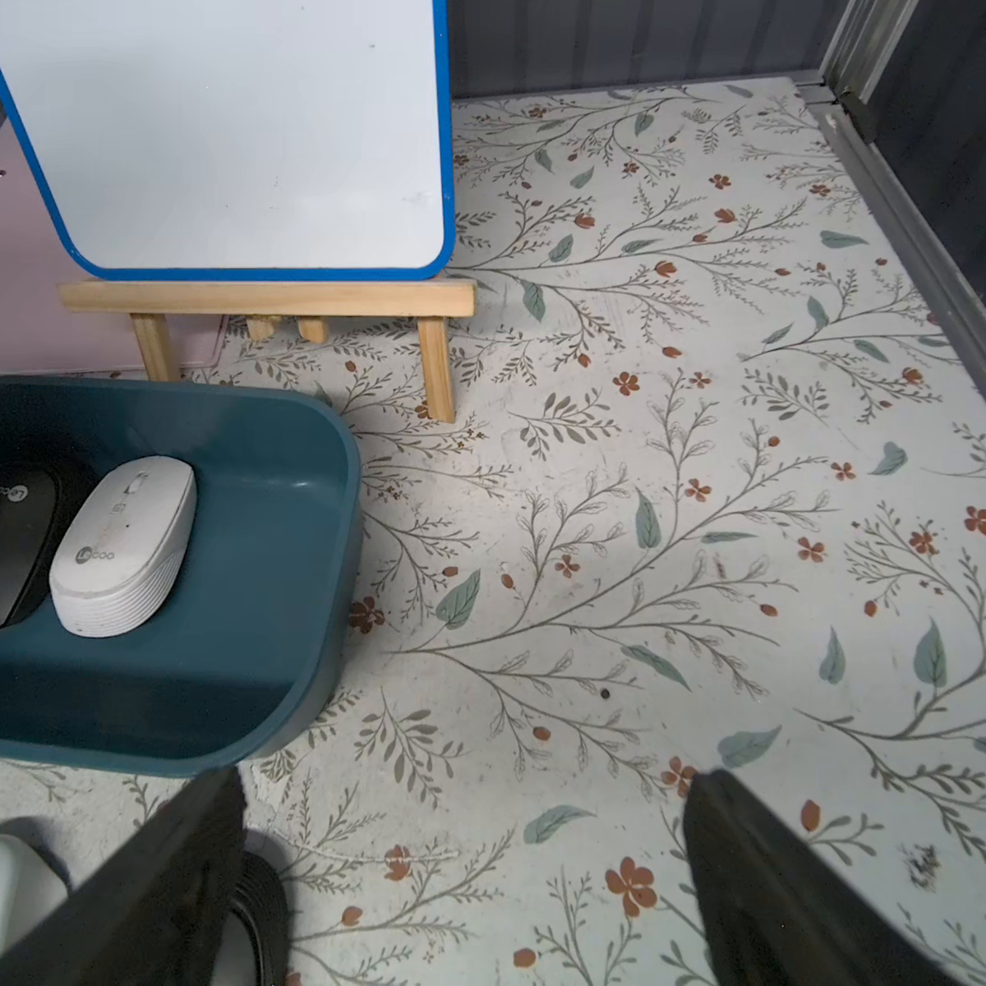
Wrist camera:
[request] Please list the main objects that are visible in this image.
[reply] Whiteboard, easel, bin, two computer mice
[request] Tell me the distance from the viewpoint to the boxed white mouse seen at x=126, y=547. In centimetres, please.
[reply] approx. 28.0 cm
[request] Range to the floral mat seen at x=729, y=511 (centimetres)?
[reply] approx. 30.9 cm
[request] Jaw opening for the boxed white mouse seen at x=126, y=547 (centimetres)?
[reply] approx. 6.0 cm
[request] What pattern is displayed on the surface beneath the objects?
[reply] The surface displays a botanical pattern of slender branches, green leaves and reddish-brown flowers on a pale background.
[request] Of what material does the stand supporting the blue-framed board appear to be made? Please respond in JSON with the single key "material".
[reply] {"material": "wood"}
